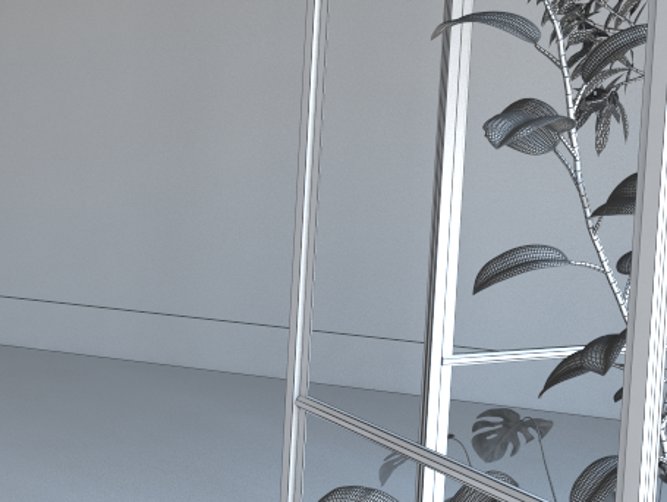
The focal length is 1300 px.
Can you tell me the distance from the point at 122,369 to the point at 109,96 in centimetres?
170

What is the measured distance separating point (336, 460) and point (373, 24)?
271 cm

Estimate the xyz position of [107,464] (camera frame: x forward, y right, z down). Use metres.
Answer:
(5.94, -1.00, 0.95)

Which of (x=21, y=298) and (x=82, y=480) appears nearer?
(x=82, y=480)

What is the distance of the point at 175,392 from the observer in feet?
24.4

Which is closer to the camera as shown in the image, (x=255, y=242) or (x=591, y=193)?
(x=591, y=193)

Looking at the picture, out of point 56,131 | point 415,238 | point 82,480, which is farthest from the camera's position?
point 56,131

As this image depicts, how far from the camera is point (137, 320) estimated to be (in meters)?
8.27

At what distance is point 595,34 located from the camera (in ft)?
8.02

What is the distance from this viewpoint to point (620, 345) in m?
1.56

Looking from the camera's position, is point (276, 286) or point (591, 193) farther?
point (276, 286)

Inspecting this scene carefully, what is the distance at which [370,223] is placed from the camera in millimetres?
7679

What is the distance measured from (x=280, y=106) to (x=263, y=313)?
1257 millimetres

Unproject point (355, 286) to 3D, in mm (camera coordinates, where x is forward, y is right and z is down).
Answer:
(7742, 133, 211)

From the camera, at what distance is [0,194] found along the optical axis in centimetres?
853

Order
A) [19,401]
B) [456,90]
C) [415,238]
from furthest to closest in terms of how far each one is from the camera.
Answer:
[415,238], [19,401], [456,90]

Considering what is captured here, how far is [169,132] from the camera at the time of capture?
8085mm

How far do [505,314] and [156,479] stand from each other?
2512 millimetres

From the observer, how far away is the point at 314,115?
2.07 metres

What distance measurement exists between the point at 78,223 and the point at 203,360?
3.91ft

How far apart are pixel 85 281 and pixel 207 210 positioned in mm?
963

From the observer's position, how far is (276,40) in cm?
779

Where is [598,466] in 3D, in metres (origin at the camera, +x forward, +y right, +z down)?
(1.70, 0.35, 0.28)
